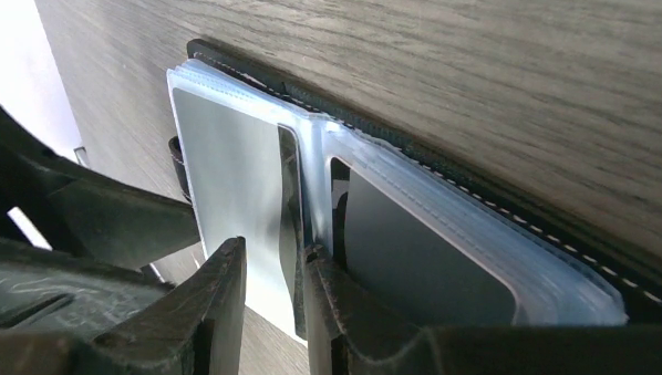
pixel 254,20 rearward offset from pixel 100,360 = 9.5 cm.
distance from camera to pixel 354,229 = 11.3 cm.
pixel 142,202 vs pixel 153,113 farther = Pixel 153,113.
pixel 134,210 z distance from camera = 20.0 cm.
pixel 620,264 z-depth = 7.5 cm.
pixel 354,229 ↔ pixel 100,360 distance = 8.0 cm.
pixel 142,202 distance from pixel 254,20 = 10.4 cm.
